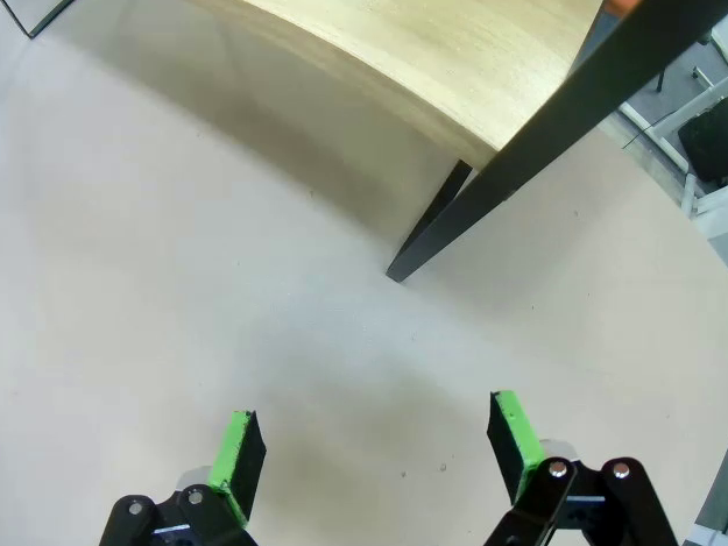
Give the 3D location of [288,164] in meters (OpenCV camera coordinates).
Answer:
(-0.049, -0.071, 0.264)

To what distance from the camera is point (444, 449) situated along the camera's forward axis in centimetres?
24.5

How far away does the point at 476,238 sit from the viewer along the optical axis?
273 millimetres

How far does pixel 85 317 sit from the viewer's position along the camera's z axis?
0.23 meters

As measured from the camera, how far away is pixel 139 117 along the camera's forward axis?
25.6 centimetres

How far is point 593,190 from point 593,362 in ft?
0.44

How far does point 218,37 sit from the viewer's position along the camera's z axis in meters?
0.28

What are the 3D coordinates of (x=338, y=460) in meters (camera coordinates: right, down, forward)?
(-0.015, 0.113, 0.235)

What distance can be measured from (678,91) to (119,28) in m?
2.09

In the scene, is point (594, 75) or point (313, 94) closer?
point (594, 75)

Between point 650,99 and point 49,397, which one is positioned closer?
point 49,397

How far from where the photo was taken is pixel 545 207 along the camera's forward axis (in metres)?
0.29

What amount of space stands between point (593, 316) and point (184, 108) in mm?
330

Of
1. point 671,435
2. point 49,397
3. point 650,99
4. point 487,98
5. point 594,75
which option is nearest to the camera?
point 594,75

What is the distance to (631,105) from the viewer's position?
1.33m

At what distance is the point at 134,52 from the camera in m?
0.27

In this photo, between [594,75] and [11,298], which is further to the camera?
[11,298]

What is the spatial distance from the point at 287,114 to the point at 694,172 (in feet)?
5.82

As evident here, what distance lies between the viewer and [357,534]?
8.95 inches

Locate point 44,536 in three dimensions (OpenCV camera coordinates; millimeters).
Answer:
(-227, 185, 191)

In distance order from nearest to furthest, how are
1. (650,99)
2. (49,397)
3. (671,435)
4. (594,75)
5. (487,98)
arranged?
(594,75) → (487,98) → (49,397) → (671,435) → (650,99)

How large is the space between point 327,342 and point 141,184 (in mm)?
162

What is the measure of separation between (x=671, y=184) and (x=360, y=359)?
1716mm
